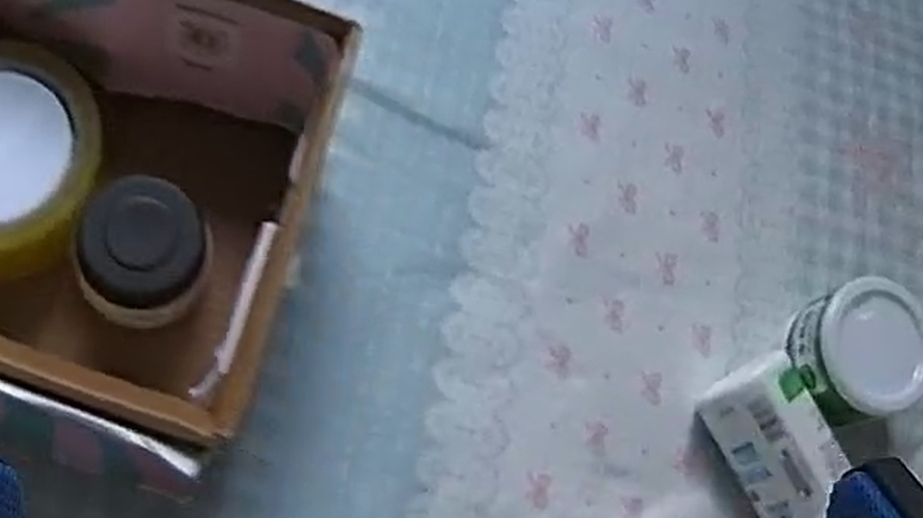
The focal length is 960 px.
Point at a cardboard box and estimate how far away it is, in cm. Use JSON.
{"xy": [216, 76], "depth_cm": 40.4}
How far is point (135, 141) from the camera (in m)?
0.415
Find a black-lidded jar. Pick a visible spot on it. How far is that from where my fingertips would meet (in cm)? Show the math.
Where the fingertips would meet: pixel (428, 440), depth: about 13.1 cm
Black-lidded jar: pixel (138, 238), depth: about 35.5 cm
Ahead = object depth - fingertip depth = 35.5 - 13.1 = 22.4 cm
Right of the fingertips: about -11.1 cm
Down from the fingertips: about -1.7 cm
Straight-line distance = sqrt(ahead^2 + right^2 + down^2) = sqrt(22.4^2 + (-11.1)^2 + (-1.7)^2) = 25.1 cm
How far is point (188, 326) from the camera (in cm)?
39.1
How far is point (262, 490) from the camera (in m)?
0.380
